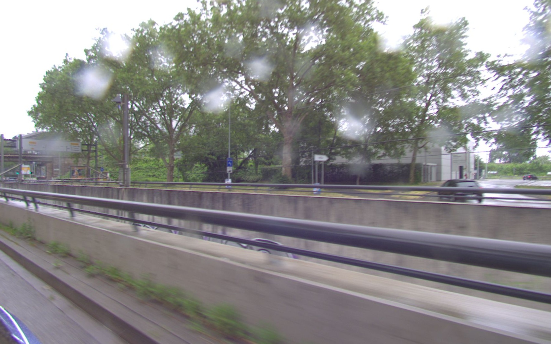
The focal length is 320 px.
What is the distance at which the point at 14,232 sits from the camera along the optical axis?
7302mm

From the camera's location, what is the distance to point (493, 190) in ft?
27.1

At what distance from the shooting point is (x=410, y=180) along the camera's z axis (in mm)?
36849

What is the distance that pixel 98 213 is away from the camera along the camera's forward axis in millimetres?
24197

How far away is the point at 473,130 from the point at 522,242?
29.7m

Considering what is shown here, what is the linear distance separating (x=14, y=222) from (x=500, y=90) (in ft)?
123

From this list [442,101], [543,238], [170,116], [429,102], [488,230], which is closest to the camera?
[543,238]

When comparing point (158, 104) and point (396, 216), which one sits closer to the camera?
point (396, 216)

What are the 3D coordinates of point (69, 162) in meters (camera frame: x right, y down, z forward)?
(-49.90, -2.29, 77.52)

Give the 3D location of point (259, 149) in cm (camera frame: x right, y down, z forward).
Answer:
(-250, -353, 5117)

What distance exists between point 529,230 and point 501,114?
93.8 feet

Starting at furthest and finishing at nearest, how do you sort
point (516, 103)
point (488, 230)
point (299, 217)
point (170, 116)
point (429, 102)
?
point (170, 116), point (429, 102), point (516, 103), point (299, 217), point (488, 230)

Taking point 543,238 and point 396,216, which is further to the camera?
point 396,216

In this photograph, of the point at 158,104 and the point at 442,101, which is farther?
the point at 158,104

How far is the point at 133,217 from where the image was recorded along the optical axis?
20289mm

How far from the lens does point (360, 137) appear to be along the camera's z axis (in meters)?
46.4

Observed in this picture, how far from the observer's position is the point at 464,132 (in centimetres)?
3299

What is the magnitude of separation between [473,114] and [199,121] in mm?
40037

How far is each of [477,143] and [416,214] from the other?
32120 millimetres

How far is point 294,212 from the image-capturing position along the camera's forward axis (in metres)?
12.1

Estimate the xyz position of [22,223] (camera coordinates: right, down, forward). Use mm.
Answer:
(-5837, 1148, 7397)

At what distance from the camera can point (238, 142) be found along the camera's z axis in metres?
51.3

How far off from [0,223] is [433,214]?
11806mm
